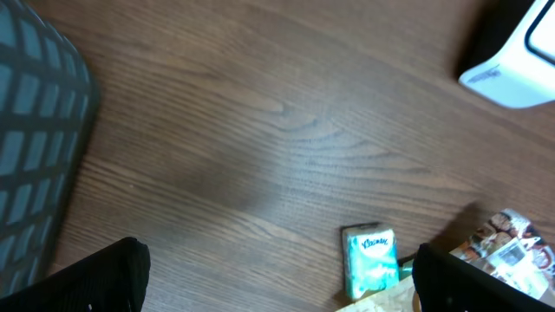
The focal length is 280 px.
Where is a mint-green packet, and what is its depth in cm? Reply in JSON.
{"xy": [368, 239], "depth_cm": 28.9}
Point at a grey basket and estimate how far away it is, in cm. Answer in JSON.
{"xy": [48, 92], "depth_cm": 17.9}
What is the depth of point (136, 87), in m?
0.281
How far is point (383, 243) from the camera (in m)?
0.291
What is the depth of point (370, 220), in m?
0.319
